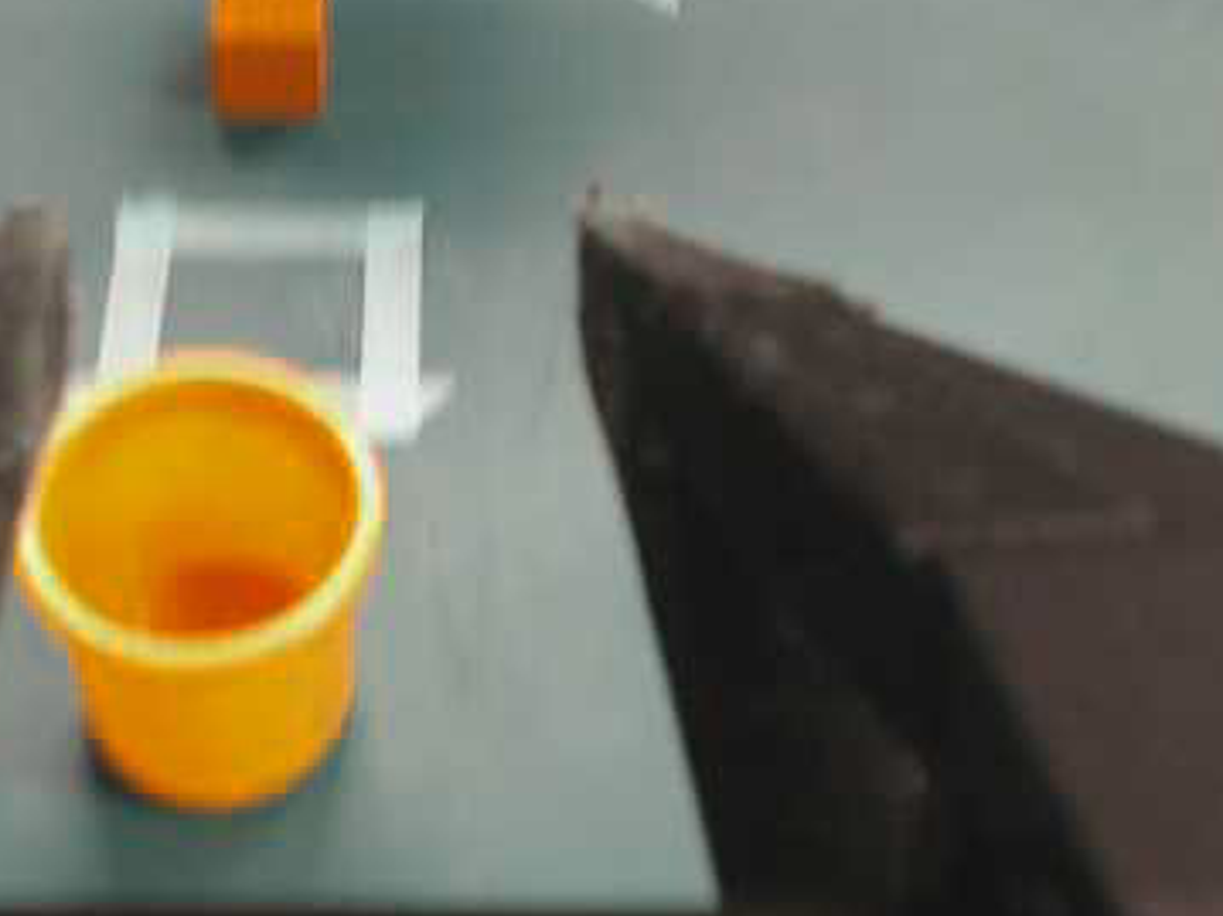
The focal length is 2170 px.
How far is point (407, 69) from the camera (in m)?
0.514
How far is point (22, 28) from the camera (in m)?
0.530
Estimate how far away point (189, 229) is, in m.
0.470
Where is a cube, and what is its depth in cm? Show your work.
Position in the image: (267, 32)
Opposite edges: (209, 42), (328, 42)
Size in the image = 328 - 209 = 119 px
True size ≈ 2.7 cm
Distance = focal length × true size / size in the image = 2170 × 2.7 / 119 = 49.2 cm
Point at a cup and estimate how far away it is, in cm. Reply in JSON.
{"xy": [202, 577], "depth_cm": 38.6}
